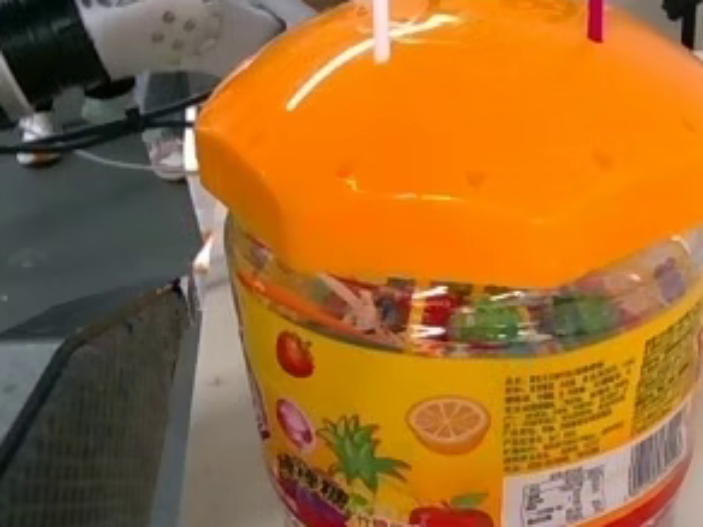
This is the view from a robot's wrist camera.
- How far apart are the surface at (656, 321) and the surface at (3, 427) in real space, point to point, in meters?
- roughly 0.178 meters
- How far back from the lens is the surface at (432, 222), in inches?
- roughly 8.0 inches
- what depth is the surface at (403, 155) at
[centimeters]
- roughly 20.7 centimeters
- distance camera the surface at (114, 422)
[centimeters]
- roughly 8.3 centimeters
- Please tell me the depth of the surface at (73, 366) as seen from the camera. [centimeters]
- roughly 7.7 centimeters
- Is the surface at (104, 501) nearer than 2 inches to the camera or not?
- no
